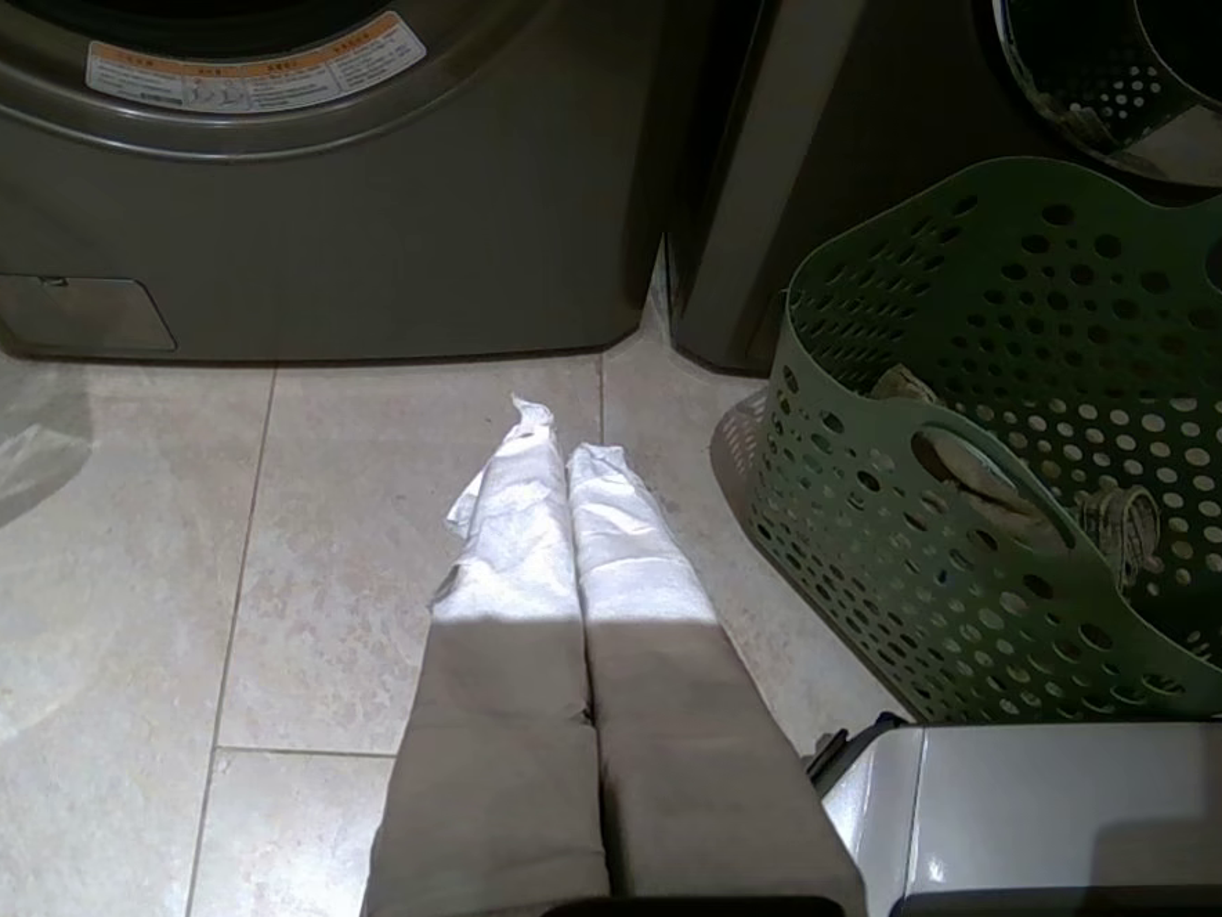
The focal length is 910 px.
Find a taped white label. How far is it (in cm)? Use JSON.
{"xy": [360, 60], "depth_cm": 59.9}
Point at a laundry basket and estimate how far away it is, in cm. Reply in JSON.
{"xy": [1016, 285], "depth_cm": 69.8}
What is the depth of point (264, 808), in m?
0.743
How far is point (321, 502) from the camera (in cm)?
85.7
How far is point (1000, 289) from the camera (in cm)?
70.8
